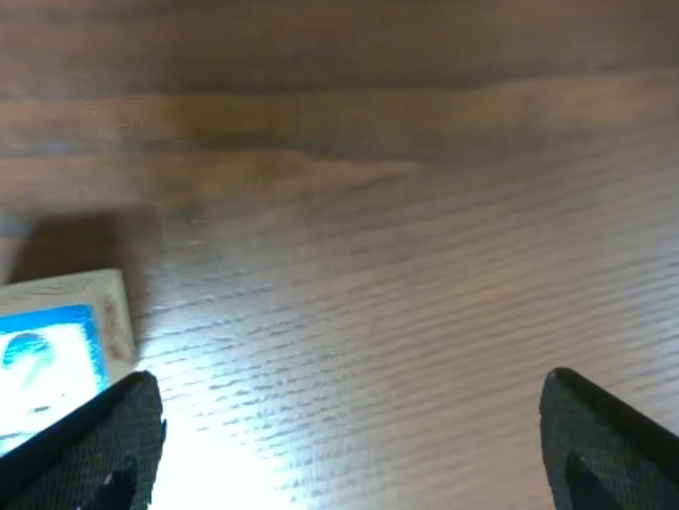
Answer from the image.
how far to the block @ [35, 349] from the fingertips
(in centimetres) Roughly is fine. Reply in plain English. About 7 cm straight-line.
